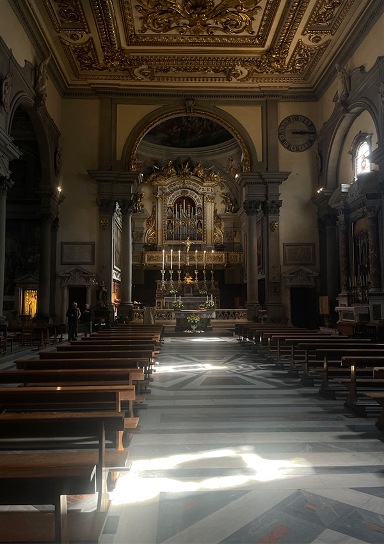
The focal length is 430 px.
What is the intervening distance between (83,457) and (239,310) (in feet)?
60.9

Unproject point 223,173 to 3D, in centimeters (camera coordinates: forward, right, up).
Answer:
(2989, 220, 684)

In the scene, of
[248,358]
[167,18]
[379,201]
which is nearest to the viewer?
[248,358]

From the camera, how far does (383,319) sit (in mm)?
11648

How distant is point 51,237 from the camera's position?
19.2 metres

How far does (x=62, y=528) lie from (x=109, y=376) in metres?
2.65

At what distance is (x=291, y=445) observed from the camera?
4223 millimetres

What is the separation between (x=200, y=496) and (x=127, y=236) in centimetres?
1790

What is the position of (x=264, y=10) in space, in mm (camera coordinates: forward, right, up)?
(15258, 2558, 9287)

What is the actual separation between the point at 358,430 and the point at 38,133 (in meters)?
16.6

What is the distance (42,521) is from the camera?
2178 mm

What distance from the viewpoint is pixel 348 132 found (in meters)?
17.2

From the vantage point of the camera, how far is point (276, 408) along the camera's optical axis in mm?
5695

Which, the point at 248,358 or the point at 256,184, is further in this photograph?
the point at 256,184

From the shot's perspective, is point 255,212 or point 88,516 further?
point 255,212

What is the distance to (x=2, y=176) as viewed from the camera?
12.2 m

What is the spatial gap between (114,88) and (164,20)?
477cm

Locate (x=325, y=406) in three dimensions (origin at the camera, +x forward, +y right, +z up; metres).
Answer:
(5.76, 1.79, -1.80)

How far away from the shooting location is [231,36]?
16844 mm

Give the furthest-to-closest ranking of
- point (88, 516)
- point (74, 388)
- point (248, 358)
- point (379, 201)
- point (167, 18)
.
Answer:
1. point (167, 18)
2. point (379, 201)
3. point (248, 358)
4. point (74, 388)
5. point (88, 516)

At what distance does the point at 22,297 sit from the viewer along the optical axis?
2039 cm

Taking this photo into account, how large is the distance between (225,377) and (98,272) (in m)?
12.5

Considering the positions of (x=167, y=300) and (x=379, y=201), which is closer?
(x=379, y=201)
